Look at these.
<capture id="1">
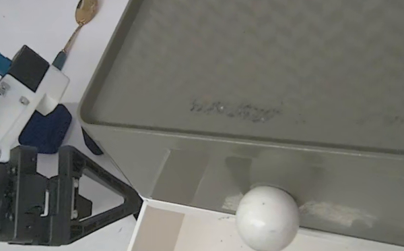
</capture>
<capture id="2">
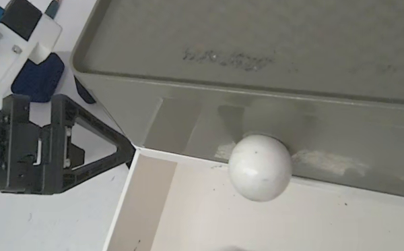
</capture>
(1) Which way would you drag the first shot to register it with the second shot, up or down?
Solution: up
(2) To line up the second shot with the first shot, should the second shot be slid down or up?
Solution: down
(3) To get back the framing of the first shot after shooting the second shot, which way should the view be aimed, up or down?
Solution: up
